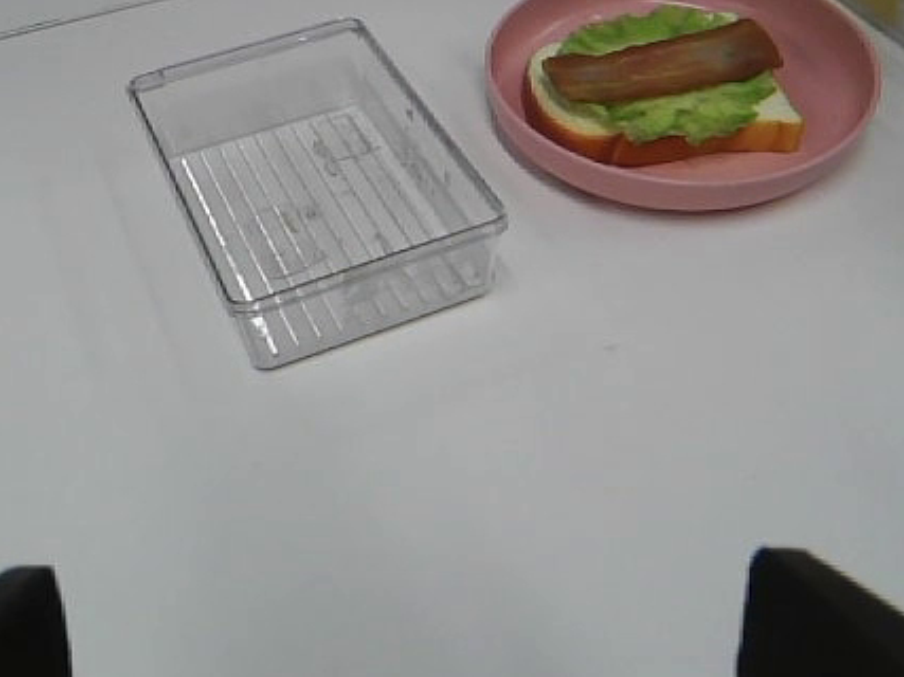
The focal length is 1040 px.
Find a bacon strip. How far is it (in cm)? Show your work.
Location: (735, 51)
Edge pixels: (555, 86), (774, 44)
Size in the image = sqrt((774 - 555)^2 + (86 - 44)^2) = 223 px
Physical size: about 12.2 cm
Depth = focal length * physical size / size in the image = 1040 * 12.2 / 223 = 56.9 cm
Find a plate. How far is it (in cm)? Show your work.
Location: (830, 75)
Edge pixels: (487, 85), (879, 85)
Size in the image = 879 - 487 = 392 px
Physical size: about 20.4 cm
Depth = focal length * physical size / size in the image = 1040 * 20.4 / 392 = 54.1 cm
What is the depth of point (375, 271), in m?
0.457
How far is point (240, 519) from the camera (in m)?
0.423
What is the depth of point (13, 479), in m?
0.441
